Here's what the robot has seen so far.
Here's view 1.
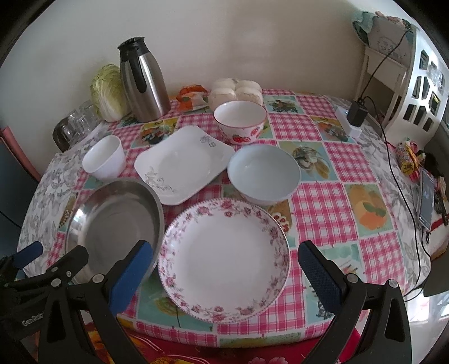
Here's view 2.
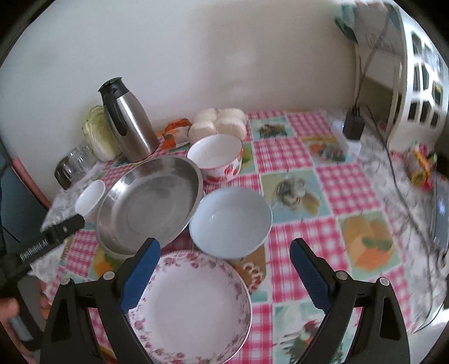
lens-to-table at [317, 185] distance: 12 inches
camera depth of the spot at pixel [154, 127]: 24 inches
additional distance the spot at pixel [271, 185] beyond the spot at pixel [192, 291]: 4 inches
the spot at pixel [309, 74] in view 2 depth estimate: 17 inches
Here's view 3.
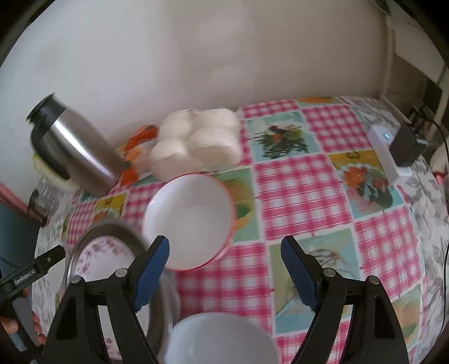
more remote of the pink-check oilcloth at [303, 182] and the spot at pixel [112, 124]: the spot at pixel [112, 124]
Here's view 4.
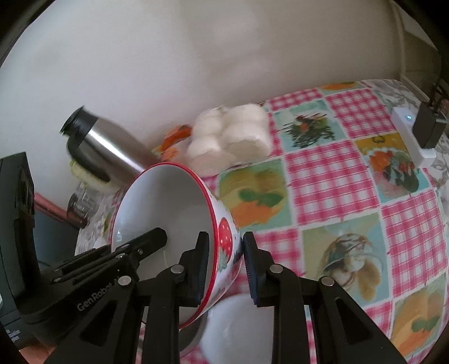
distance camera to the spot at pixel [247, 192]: 11 inches
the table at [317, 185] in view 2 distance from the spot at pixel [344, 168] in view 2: 4 inches
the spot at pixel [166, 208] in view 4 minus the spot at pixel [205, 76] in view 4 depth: -7 inches
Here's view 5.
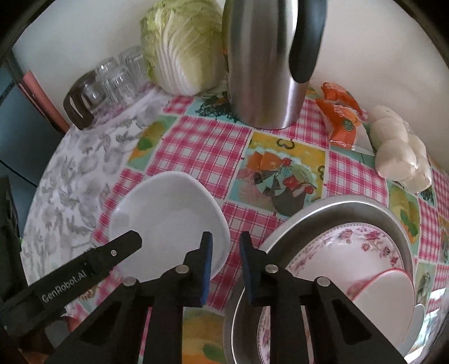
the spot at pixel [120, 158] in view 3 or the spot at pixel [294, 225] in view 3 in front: the spot at pixel [294, 225] in view 3
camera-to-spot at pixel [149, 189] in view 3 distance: 12 inches
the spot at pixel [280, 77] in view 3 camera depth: 13 inches
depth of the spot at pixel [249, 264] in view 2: 9 inches
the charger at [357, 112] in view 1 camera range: 13 inches
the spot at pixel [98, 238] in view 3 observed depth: 8 inches
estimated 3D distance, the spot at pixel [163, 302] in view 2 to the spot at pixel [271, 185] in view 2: 11 inches
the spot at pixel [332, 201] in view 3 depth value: 8 inches
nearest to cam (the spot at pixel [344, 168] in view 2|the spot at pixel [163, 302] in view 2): the spot at pixel [163, 302] in view 2
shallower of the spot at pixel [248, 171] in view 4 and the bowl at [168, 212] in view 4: the bowl at [168, 212] in view 4
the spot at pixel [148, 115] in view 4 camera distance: 17 inches
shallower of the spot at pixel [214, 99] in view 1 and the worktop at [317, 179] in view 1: the worktop at [317, 179] in view 1
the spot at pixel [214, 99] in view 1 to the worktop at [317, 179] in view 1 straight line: 13 inches
